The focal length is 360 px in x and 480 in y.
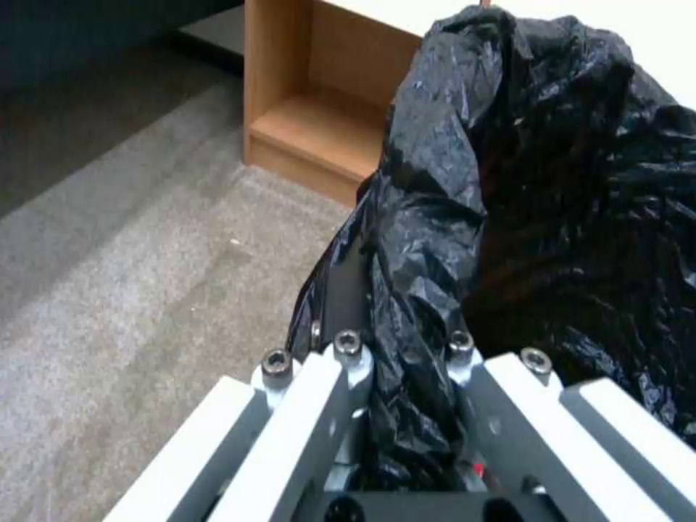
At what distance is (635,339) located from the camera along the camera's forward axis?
20.1 centimetres

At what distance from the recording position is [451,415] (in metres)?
0.091

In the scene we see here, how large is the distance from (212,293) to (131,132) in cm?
41.8

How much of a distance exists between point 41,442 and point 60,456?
0.025m

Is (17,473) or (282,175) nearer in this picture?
(17,473)

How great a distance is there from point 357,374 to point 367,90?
0.887 metres

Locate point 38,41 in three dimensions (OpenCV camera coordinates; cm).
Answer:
(-36.1, -19.1, 41.1)

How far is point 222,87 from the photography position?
972mm

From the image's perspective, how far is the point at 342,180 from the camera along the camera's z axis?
71.0 cm

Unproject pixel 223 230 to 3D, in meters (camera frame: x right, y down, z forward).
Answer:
(-0.215, -0.039, 0.618)

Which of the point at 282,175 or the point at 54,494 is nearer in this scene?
the point at 54,494

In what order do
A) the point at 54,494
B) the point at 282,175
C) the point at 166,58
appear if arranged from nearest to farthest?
the point at 54,494 < the point at 282,175 < the point at 166,58

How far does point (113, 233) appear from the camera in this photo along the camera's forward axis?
0.564 meters

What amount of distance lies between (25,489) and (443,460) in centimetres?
43.7

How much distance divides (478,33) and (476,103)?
0.078ft

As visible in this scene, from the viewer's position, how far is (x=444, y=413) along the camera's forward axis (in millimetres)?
91

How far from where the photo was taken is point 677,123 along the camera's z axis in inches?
6.54

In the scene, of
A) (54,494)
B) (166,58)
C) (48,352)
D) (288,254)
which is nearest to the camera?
(54,494)

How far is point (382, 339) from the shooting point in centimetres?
9.6

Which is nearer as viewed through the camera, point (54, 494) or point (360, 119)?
point (54, 494)

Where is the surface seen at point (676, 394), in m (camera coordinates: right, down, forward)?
(0.177, 0.054, 0.189)

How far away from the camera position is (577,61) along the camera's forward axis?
0.516 feet

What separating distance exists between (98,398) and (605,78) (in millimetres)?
506
